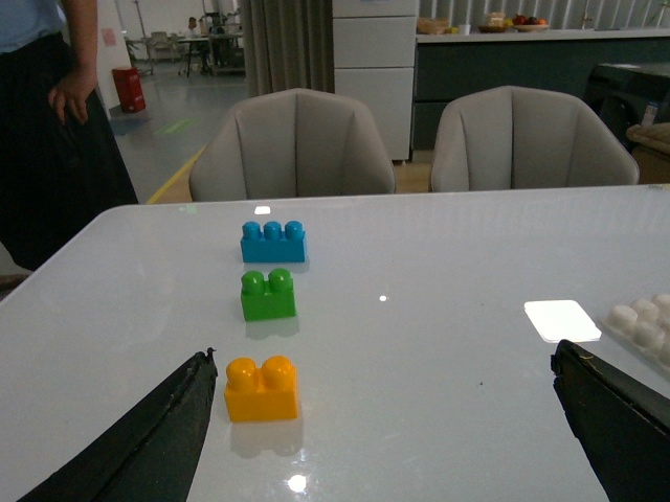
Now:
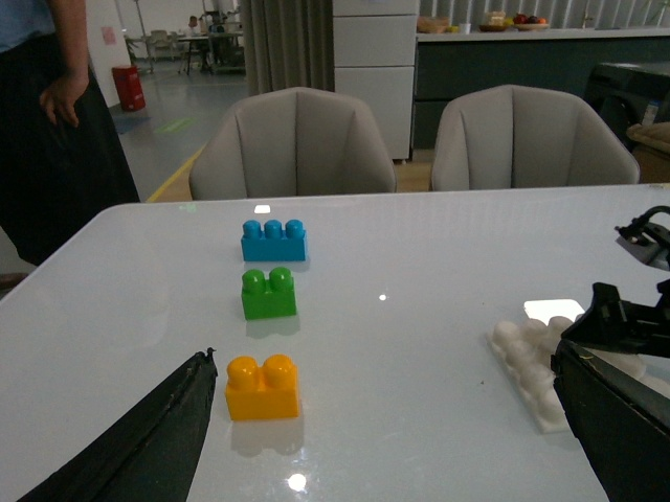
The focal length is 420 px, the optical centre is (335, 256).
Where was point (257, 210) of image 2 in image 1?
[256, 211]
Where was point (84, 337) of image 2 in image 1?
[83, 338]
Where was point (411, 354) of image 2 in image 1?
[411, 355]
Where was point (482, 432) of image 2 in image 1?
[481, 433]
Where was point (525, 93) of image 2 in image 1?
[524, 94]
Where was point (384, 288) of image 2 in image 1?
[384, 289]
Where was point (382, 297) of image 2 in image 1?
[382, 298]
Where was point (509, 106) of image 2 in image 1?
[508, 107]
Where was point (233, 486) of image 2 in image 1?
[233, 488]
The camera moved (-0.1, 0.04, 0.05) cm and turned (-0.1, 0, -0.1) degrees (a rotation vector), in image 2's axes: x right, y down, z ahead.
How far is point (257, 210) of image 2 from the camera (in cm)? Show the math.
In image 1: (256, 211)
Lens distortion: small
With the camera's turn undone = (256, 211) rotated by (0.1, 0, 0.1) degrees = (256, 210)
Shift in x = 256 - 257 = -1 px, too small to triangulate
Estimated depth: about 82.6 cm
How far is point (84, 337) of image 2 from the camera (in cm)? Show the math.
In image 1: (83, 338)
Lens distortion: small
With the camera's turn undone = (83, 338) rotated by (0.1, 0, 0.1) degrees = (83, 337)
Shift in x = 83 - 84 = -1 px, too small to triangulate
Estimated depth: about 50.7 cm
